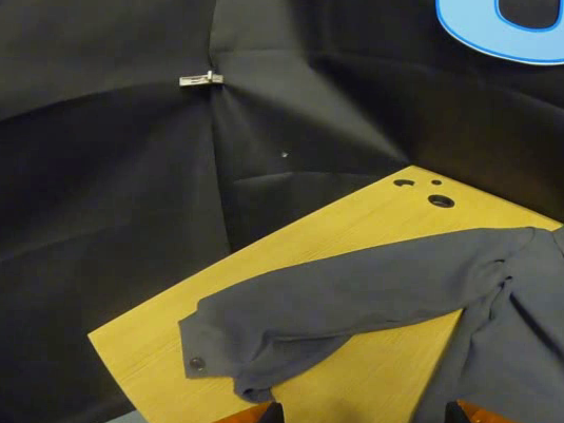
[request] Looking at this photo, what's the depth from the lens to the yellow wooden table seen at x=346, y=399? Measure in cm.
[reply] 24.8
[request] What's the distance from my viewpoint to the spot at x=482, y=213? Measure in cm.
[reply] 55.7
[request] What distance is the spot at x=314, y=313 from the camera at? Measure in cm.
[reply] 34.2
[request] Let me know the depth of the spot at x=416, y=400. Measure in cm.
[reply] 23.5
